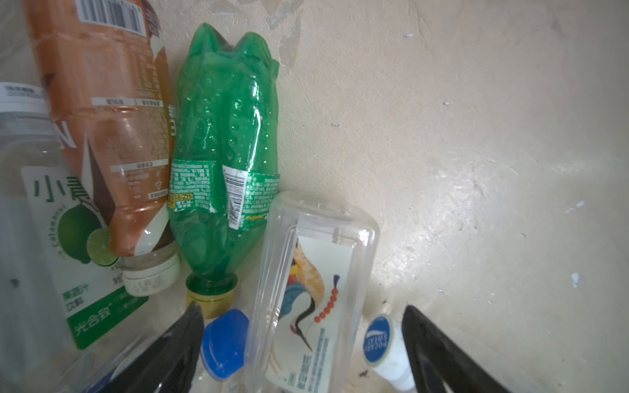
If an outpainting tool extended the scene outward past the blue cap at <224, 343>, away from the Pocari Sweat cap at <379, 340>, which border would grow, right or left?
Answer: Left
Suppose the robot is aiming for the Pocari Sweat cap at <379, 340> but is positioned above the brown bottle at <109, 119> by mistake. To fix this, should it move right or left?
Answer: Right
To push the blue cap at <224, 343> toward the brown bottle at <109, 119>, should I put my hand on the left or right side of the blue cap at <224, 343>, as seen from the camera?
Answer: Right
